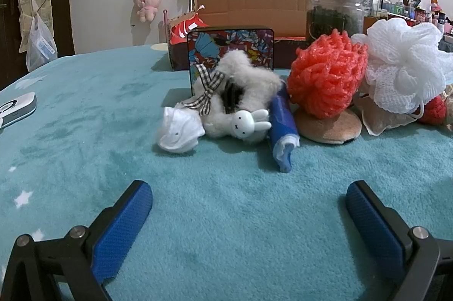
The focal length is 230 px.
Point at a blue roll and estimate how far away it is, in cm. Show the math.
Position in the image: (283, 133)
Opposite edges: (269, 130), (295, 126)
Apparent size = √((295 - 269)² + (130 - 126)²) = 26 px
True size ≈ 1.5 cm
Depth = focal length · true size / apparent size = 230 · 1.5 / 26 = 13.3 cm
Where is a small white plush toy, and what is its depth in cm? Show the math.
Position in the image: (247, 122)
Opposite edges: (230, 125), (270, 123)
Apparent size = √((270 - 230)² + (125 - 123)²) = 40 px
True size ≈ 2.3 cm
Depth = focal length · true size / apparent size = 230 · 2.3 / 40 = 13.2 cm
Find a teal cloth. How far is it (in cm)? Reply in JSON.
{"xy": [245, 253], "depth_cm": 8.3}
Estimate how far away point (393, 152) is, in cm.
14.0
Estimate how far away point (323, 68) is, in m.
0.129
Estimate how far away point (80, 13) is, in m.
1.212
